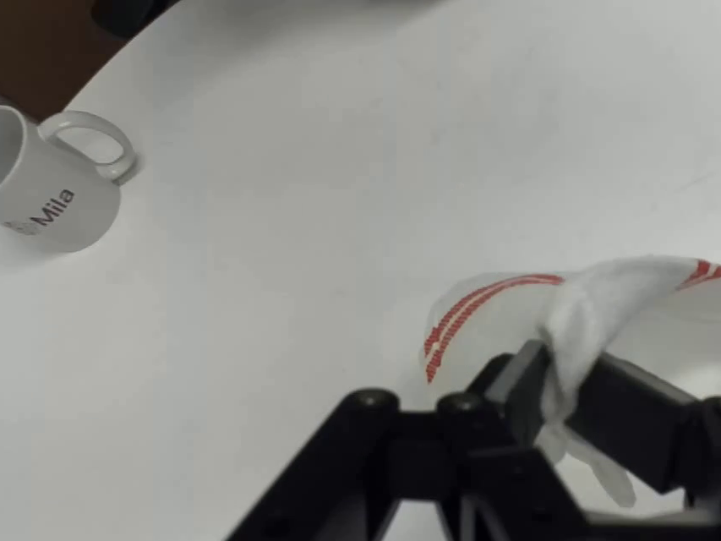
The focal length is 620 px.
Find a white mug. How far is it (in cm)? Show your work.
Location: (57, 190)
Opposite edges: (6, 228), (66, 111)
Apparent size = sqrt((66 - 6)^2 + (228 - 111)^2) = 131 px
Physical size: about 10.1 cm
Distance = focal length * physical size / apparent size = 620 * 10.1 / 131 = 47.8 cm
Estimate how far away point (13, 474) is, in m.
0.493
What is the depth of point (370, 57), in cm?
51.4
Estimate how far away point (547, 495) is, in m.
0.093
